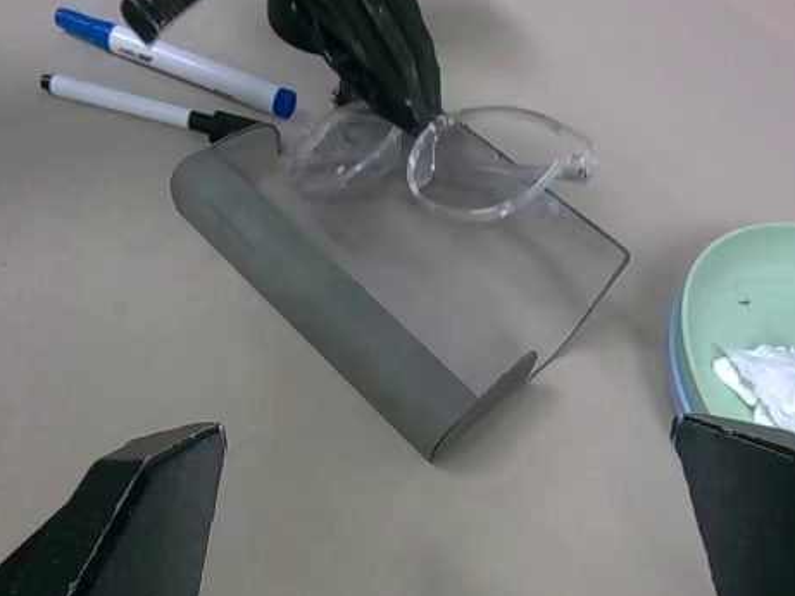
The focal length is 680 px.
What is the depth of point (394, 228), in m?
0.291
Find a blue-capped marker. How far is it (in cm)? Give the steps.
Position in the image: (109, 35)
Opposite edges: (55, 16), (294, 107)
Size in pixels = √((294 - 55)² + (107 - 16)²) = 256 px
True size ≈ 12.5 cm
Depth = focal length · true size / size in pixels = 680 · 12.5 / 256 = 33.2 cm
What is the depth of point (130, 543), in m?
0.069
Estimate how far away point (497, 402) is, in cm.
25.1
